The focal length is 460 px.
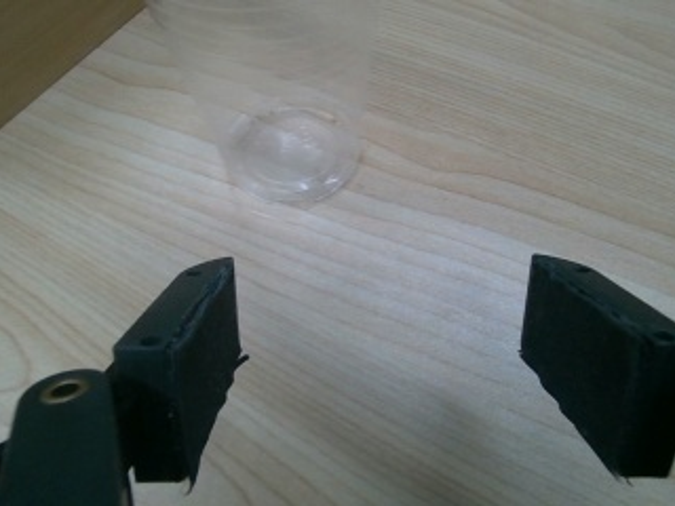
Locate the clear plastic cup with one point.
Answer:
[290, 159]

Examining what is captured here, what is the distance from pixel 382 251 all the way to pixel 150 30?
15.6cm

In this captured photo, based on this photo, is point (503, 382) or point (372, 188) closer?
point (503, 382)

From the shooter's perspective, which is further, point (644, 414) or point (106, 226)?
point (106, 226)

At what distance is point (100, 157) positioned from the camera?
171 mm

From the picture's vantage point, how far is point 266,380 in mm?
129

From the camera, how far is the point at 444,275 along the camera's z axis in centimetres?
14.4

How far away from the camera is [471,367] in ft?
0.425

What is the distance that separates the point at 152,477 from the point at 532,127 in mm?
169

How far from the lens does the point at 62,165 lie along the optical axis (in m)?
0.170

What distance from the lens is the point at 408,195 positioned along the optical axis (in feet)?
0.524

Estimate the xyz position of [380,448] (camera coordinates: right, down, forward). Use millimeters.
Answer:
(11, 51, 120)

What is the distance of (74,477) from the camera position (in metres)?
0.048

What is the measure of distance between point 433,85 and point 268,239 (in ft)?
0.315

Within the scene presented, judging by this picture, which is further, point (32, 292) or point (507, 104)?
point (507, 104)

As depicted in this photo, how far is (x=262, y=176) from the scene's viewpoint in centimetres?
16.5

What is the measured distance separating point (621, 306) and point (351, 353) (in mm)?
75

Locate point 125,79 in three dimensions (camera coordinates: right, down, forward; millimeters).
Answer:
(-89, -73, 193)

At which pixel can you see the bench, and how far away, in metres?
(549,138), 0.172 metres
